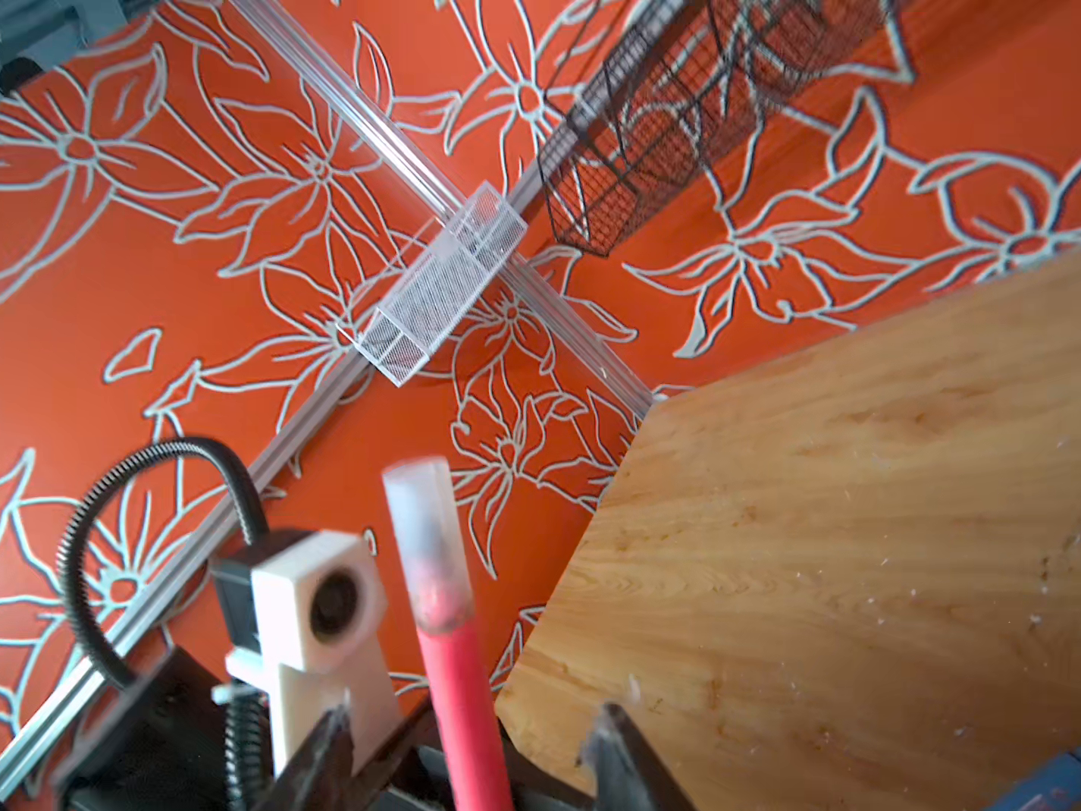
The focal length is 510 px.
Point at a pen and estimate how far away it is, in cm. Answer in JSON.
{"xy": [463, 710], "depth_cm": 12.2}
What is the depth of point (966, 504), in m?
0.366
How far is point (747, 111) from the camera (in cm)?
51.5
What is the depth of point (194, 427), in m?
0.648
